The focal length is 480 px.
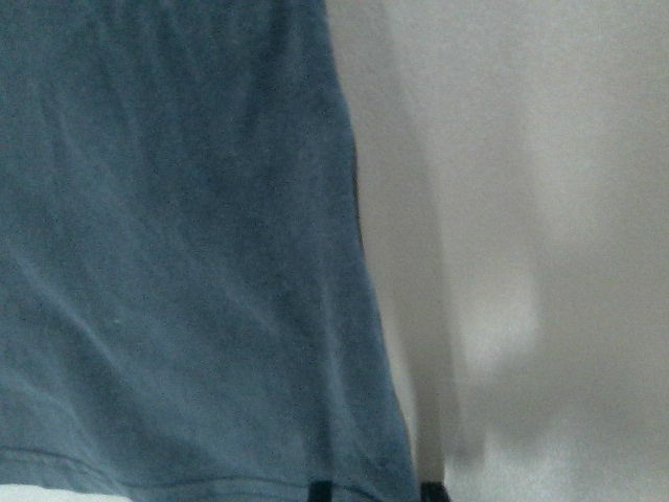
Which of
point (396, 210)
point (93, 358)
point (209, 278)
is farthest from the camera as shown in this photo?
point (93, 358)

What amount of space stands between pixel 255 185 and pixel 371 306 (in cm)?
4.7

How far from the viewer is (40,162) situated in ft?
0.528

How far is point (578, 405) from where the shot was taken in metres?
0.129

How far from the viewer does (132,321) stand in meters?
0.167

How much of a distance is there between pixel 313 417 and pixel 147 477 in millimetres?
75

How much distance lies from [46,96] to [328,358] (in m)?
0.120

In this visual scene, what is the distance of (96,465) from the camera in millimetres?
188

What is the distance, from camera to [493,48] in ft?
0.370

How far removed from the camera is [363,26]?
120 millimetres

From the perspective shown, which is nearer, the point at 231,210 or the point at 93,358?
the point at 231,210

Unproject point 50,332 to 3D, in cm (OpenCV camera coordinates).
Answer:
(-10.6, 3.1, 18.0)

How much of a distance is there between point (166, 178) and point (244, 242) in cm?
3.1

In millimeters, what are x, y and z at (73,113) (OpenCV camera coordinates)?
(-81, -42, 149)

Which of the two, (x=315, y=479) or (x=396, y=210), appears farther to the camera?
(x=315, y=479)

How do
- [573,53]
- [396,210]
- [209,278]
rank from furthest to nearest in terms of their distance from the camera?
[209,278], [396,210], [573,53]

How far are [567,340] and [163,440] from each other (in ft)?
0.462

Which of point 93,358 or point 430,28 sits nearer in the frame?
point 430,28

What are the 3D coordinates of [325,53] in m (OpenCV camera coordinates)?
(-0.003, -0.049, 0.122)

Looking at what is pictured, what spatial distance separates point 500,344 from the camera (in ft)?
0.431

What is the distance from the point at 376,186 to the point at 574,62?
0.177ft

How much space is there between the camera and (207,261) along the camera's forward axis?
0.149 meters

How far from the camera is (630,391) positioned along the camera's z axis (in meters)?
0.124
